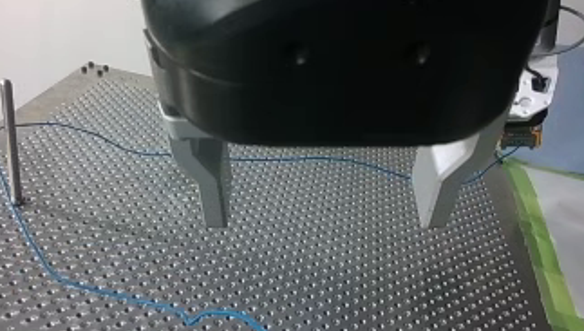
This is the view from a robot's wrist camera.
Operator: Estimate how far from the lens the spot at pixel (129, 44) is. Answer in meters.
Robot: 1.543 m
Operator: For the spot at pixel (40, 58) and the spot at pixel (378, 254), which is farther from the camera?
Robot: the spot at pixel (40, 58)
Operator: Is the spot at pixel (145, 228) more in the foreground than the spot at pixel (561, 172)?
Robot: yes
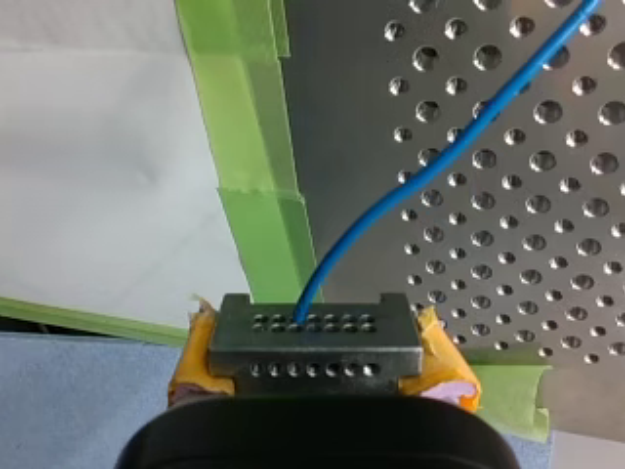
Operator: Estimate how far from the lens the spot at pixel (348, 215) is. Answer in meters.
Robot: 0.269 m
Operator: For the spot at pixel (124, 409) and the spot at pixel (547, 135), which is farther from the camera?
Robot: the spot at pixel (124, 409)
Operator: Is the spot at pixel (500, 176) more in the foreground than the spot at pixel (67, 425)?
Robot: yes
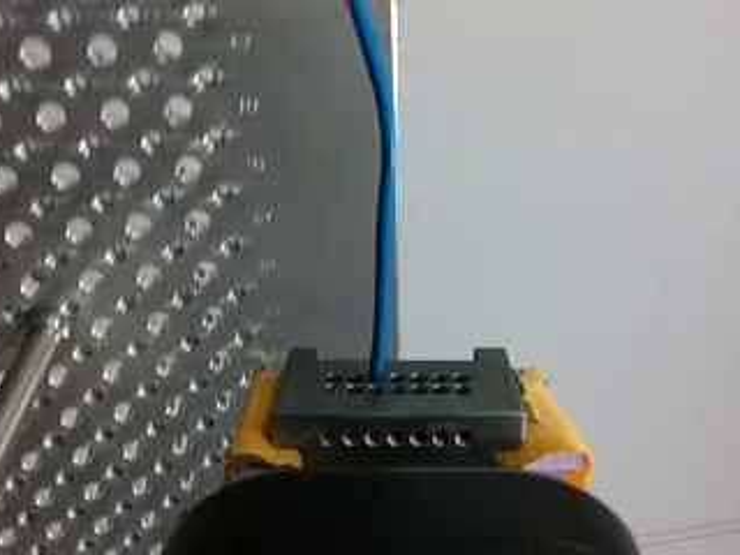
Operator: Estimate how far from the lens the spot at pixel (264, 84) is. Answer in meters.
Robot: 0.232 m
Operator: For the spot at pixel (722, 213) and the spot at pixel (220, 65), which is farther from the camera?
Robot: the spot at pixel (722, 213)
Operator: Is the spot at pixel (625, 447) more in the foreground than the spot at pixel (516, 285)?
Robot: no
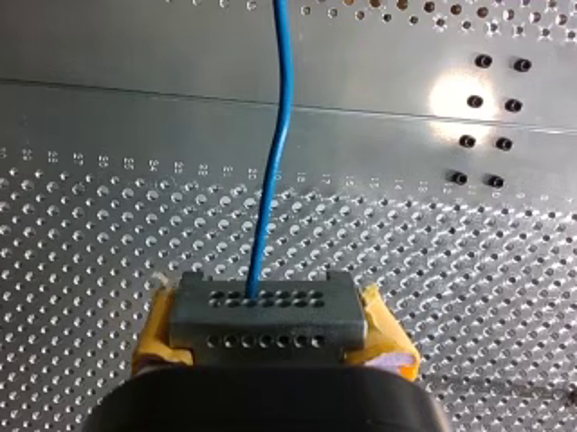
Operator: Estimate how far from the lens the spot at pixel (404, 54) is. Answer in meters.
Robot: 0.420 m
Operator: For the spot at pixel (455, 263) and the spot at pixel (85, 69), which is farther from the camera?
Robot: the spot at pixel (455, 263)
